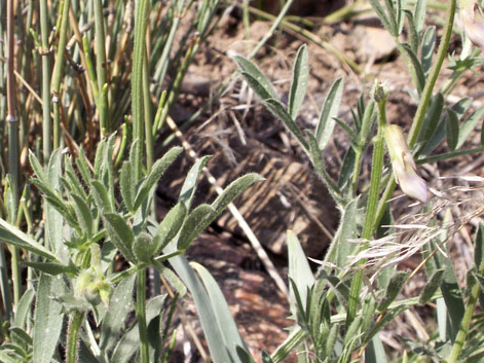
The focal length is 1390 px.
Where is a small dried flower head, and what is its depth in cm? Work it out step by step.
Location: (404, 165)
Edge pixels: (387, 123), (420, 202)
Apparent size = √((420 − 387)² + (202 − 123)²) = 86 px
Physical size ≈ 2.0 cm
Depth = focal length × physical size / apparent size = 1390 × 2.0 / 86 = 32.3 cm
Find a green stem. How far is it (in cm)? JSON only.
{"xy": [144, 13], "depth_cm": 33.4}
